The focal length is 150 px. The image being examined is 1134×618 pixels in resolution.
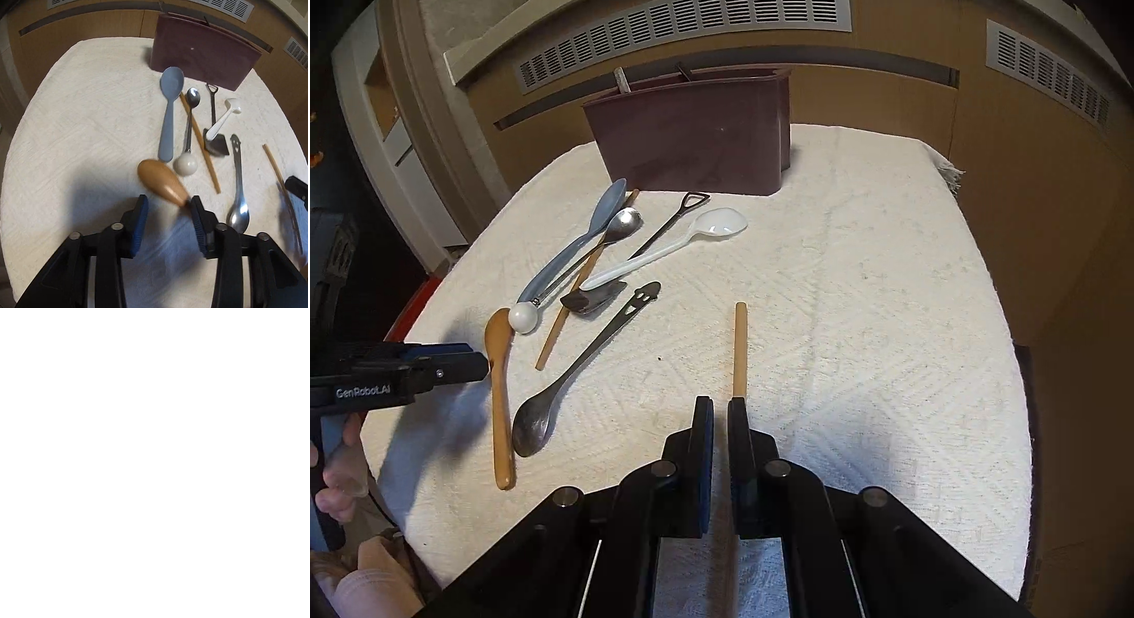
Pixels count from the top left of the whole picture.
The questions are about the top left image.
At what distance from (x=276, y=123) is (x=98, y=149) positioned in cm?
33.6

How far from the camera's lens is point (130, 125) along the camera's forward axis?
0.537 ft

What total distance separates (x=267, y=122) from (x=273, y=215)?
183mm

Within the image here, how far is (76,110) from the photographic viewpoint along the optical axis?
0.165 meters

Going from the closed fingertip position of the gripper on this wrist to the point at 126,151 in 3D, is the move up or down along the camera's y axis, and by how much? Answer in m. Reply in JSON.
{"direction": "up", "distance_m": 0.043}

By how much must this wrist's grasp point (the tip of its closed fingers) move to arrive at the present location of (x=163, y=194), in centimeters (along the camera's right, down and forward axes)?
(-0.4, -0.4, -0.1)

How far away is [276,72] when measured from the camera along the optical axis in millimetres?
360

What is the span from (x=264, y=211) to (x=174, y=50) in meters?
0.265

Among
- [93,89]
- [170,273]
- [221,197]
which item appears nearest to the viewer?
[170,273]

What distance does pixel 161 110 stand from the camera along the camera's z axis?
0.594 ft

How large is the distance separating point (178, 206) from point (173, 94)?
151 mm

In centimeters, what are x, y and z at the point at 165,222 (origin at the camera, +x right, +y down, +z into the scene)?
(0.9, 6.2, 12.0)

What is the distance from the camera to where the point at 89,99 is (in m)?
0.176

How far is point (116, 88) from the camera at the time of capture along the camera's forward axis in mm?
191

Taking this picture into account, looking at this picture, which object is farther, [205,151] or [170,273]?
[205,151]

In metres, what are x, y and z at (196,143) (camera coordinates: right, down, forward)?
(0.049, -0.013, 0.165)

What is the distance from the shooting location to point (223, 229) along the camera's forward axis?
0.069 metres

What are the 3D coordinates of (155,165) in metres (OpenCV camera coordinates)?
(0.002, 0.011, 0.137)

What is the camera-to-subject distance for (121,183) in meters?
0.132

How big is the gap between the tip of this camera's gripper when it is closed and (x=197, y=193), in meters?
0.032

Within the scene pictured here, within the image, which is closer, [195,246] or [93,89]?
[195,246]

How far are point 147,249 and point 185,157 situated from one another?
9.4 cm

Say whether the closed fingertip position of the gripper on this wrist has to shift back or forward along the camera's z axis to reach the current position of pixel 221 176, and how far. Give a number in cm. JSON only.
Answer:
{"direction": "forward", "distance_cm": 2.1}

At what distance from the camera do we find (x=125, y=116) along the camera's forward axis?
0.554 ft

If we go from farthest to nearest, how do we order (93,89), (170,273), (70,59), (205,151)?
(70,59), (93,89), (205,151), (170,273)

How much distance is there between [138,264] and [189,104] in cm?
20.1

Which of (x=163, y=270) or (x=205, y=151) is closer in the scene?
(x=163, y=270)
